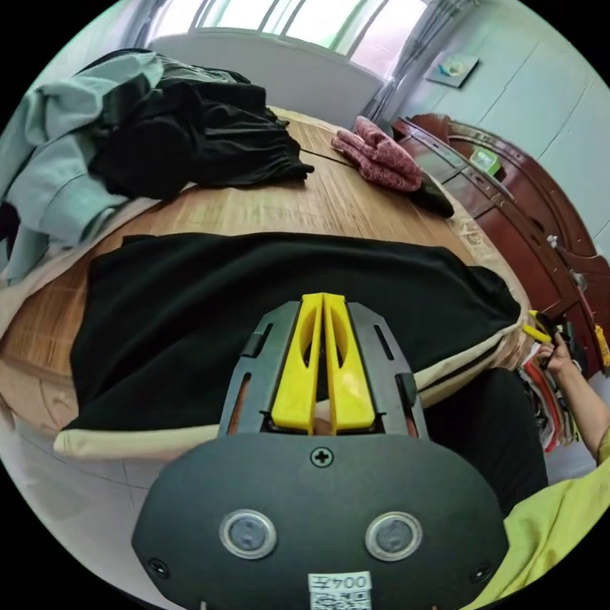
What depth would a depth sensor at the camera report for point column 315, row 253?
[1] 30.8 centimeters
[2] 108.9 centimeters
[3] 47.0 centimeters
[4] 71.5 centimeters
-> 1
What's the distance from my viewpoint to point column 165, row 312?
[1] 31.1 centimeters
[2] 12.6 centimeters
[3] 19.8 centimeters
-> 3
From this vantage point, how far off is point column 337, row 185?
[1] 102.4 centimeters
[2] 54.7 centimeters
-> 2
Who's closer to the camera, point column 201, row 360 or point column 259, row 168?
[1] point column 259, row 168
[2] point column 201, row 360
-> 2
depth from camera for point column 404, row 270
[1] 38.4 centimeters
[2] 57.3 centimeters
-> 1
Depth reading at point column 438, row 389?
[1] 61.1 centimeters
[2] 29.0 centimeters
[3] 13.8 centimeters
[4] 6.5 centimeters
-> 2
